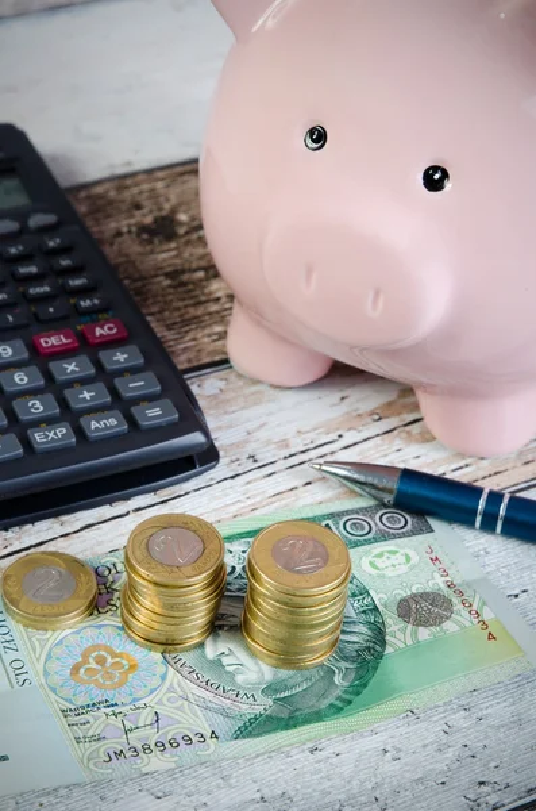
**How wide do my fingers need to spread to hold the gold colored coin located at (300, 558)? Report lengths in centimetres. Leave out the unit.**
2.2

